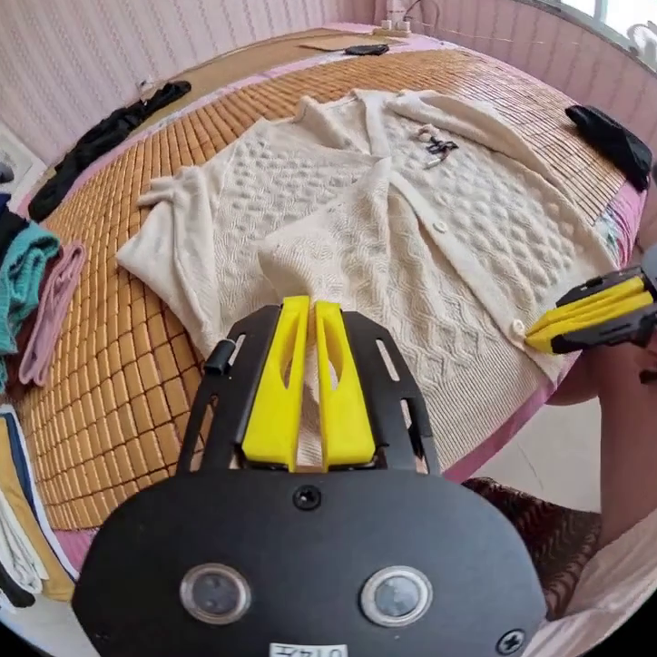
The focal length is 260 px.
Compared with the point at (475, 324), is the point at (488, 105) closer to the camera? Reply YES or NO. NO.
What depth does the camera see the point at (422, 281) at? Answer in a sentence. The point at (422, 281) lies at roughly 23.0 cm from the camera.
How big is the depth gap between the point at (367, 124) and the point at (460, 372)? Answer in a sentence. Along the viewing axis, the point at (367, 124) lies beyond the point at (460, 372) by 15.1 cm.
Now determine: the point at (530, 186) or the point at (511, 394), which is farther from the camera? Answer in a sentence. Between the point at (511, 394) and the point at (530, 186), the one that lies farther from the camera is the point at (530, 186).
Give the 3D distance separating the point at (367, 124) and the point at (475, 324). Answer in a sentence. Measured point to point, the point at (367, 124) and the point at (475, 324) are 38.4 cm apart.
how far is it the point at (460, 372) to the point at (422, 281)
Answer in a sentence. distance from the point at (460, 372) to the point at (422, 281) is roughly 8.9 cm
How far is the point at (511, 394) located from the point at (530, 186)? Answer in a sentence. A straight line from the point at (511, 394) to the point at (530, 186) would be 30.1 cm long.
